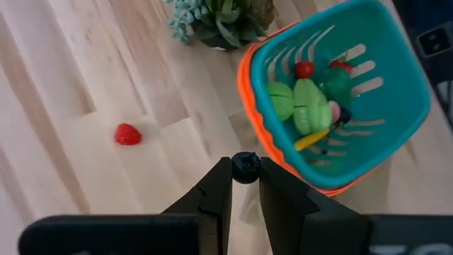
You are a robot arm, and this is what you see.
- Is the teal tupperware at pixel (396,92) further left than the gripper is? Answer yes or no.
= no
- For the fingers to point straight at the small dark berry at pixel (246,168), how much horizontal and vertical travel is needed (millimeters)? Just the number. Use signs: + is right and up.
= (-2, 4)
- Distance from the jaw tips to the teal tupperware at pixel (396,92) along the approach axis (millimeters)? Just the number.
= 210
